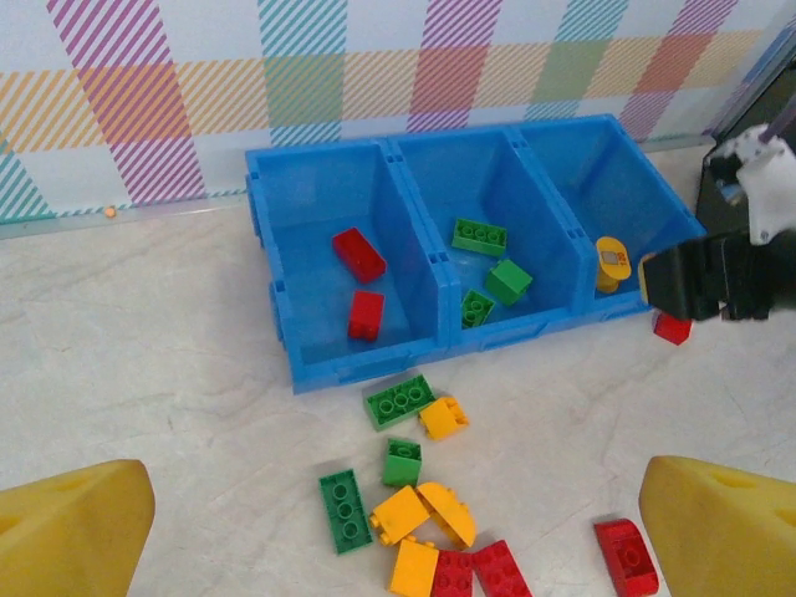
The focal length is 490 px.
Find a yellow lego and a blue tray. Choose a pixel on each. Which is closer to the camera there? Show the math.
Yellow lego: pixel (443, 417), depth ≈ 46.6 cm
Blue tray: pixel (595, 180), depth ≈ 65.3 cm
Compare the depths: 46.6 < 65.3
Answer: yellow lego
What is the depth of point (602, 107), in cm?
71.9
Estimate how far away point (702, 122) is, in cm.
82.4
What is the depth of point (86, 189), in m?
0.56
